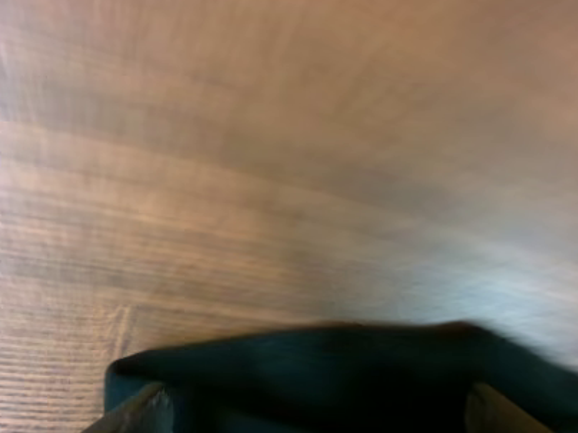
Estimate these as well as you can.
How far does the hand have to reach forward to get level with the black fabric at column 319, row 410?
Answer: Something like 4.8 cm.
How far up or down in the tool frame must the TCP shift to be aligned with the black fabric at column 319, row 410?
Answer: Shift 5.1 cm down.
